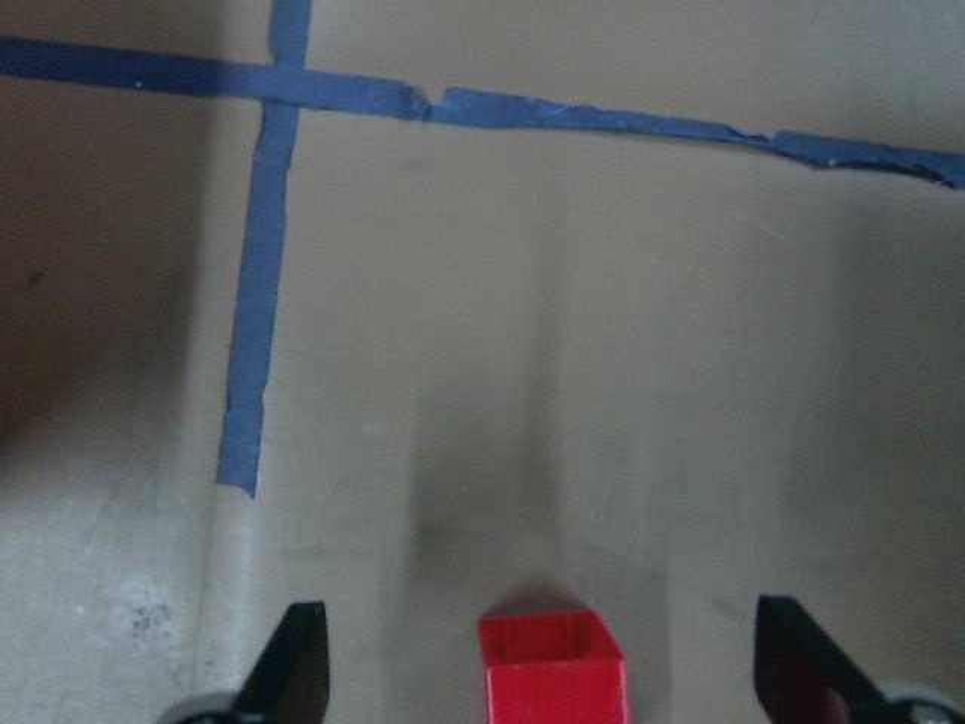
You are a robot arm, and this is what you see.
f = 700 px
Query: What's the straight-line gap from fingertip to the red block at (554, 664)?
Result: Roughly 1.2 centimeters.
